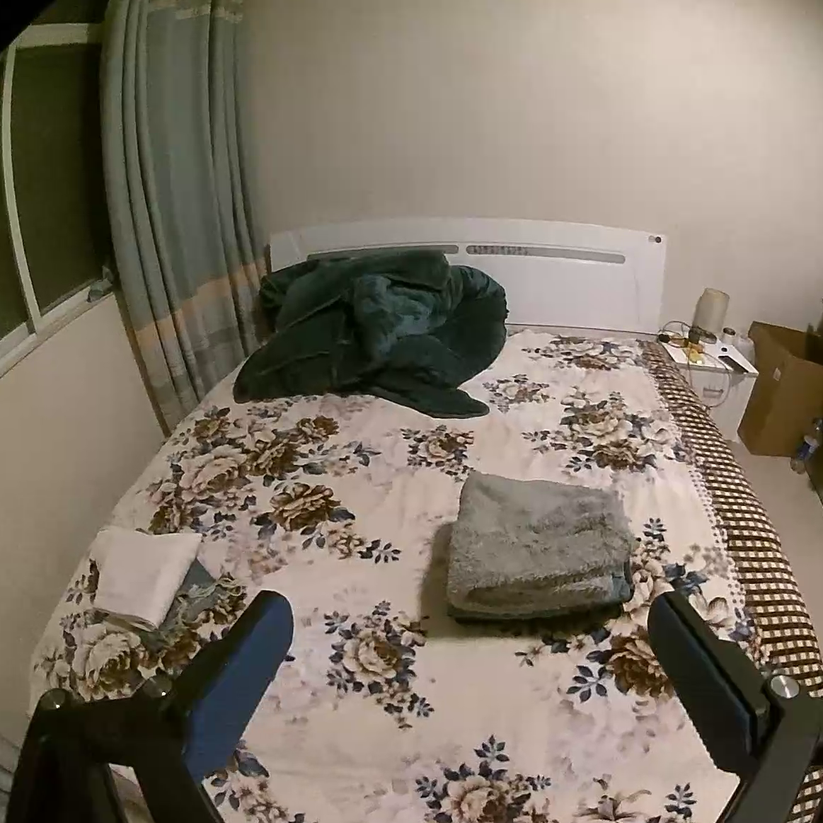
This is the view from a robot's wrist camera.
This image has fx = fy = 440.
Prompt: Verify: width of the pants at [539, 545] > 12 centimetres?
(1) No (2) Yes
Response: (2) Yes

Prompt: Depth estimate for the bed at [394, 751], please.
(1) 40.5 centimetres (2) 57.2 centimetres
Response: (2) 57.2 centimetres

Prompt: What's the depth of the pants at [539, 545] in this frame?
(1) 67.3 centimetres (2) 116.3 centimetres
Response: (1) 67.3 centimetres

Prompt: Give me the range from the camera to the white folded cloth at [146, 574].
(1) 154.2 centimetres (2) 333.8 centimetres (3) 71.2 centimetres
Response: (3) 71.2 centimetres

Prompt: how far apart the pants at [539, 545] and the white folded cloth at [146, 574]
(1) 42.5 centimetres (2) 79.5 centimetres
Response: (2) 79.5 centimetres

